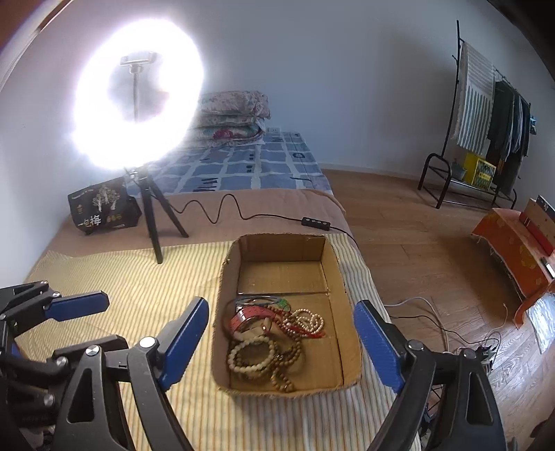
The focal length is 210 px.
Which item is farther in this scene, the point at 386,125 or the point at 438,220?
the point at 386,125

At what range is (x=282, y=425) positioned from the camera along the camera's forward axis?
19.1 centimetres

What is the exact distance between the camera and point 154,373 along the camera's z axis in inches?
2.27

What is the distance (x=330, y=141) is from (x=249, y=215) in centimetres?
134.7

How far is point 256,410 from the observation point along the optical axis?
207 millimetres

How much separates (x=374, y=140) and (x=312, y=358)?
1.780 m

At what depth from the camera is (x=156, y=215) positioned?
53.7 centimetres

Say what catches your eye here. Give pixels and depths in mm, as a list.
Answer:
- wooden floor (416, 243): 983 mm
- open cardboard box (333, 278): 335 mm
- black tripod (150, 217): 369 mm
- yellow striped cloth (139, 278): 361 mm
- black bag (101, 208): 430 mm

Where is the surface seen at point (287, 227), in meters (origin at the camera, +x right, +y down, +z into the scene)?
(0.019, -0.032, 0.501)

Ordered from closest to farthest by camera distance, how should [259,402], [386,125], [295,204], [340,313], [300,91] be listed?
[259,402], [340,313], [295,204], [300,91], [386,125]

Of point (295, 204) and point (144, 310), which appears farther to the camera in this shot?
point (295, 204)

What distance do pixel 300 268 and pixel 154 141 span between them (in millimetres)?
347

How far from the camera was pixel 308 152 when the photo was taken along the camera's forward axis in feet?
3.460

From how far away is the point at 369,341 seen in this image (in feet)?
0.296

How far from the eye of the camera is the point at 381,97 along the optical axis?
1272mm

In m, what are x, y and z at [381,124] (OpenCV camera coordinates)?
(0.844, -0.963, 1.426)

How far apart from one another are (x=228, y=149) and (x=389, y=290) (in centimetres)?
102.4

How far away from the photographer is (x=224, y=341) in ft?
0.822
